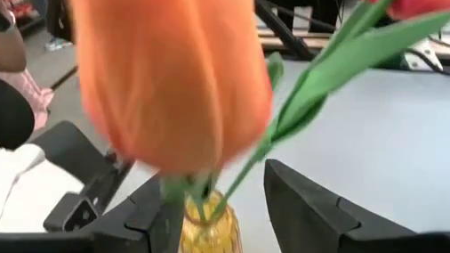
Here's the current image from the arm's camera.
[request] If the gripper traveled in a straight line from the camera to each object, which trip would be shorter, the vase near 210,252 or the orange tulip near 174,79?
[reply] The orange tulip.
[request] To make 'the orange tulip near 174,79 is ___ the camera than the vase near 210,252' false, which would you put in the blank, closer to or farther from?
[reply] Farther from.
